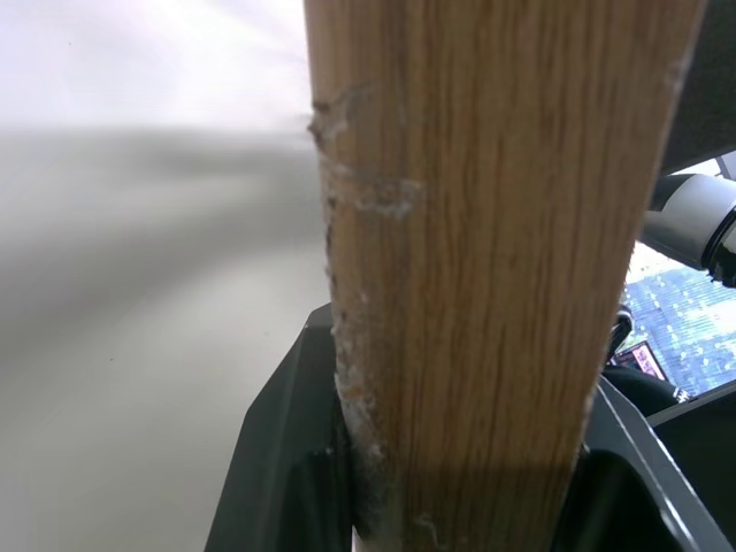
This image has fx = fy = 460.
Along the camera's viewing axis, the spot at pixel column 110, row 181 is 0.179m out.
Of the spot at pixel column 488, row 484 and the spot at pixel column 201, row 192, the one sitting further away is the spot at pixel column 201, row 192.
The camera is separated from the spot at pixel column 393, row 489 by 0.061m.
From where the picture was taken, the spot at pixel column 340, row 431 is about 0.061m away.
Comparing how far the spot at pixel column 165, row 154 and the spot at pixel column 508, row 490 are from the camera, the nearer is the spot at pixel column 508, row 490.
